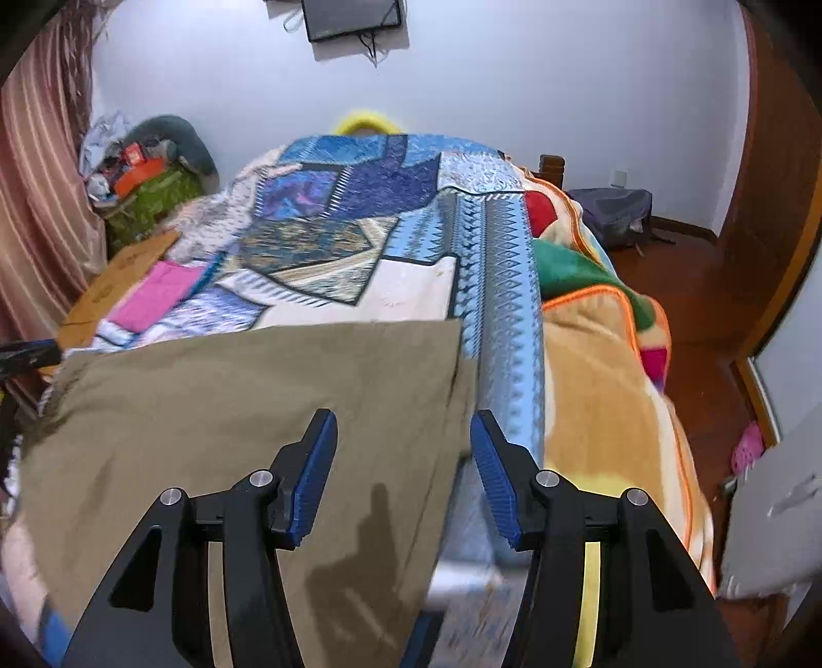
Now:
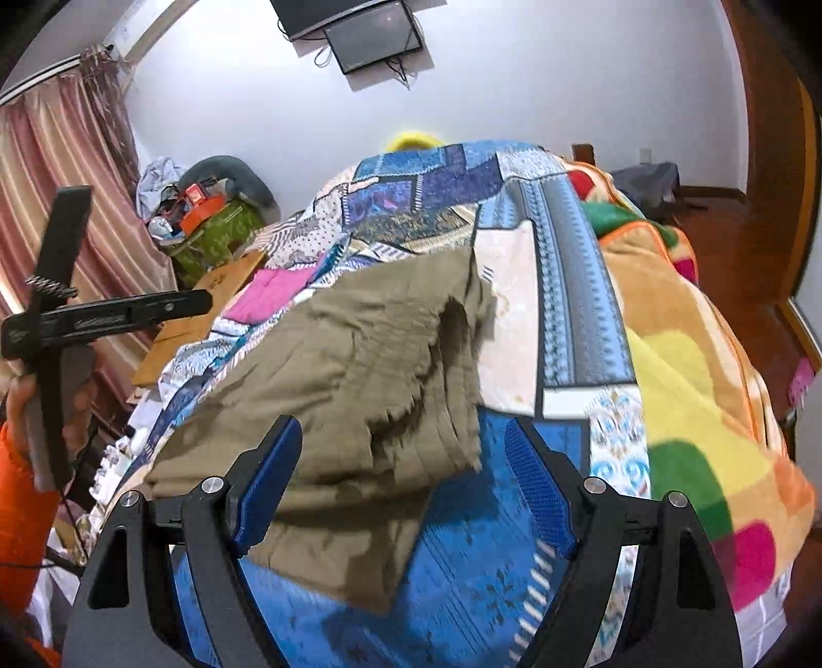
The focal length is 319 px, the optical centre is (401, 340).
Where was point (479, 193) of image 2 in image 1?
[406, 201]
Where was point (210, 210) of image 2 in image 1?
[147, 173]
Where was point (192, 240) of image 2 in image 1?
[125, 204]
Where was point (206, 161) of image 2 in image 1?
[154, 120]
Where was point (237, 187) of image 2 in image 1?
[178, 151]
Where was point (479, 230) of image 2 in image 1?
[384, 259]
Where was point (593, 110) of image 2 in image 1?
[574, 122]
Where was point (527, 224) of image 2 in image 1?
[449, 261]
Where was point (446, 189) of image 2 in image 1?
[372, 189]
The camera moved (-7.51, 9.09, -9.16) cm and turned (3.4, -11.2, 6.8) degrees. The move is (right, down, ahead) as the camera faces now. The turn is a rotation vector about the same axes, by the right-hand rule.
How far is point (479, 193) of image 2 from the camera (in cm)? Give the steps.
Match in image 1: (406, 201)
Lens distortion: too large to triangulate
Depth ≈ 54.9 cm
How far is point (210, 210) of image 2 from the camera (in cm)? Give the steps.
Match in image 1: (147, 173)
Lens distortion: too large to triangulate
Depth ≈ 135.1 cm
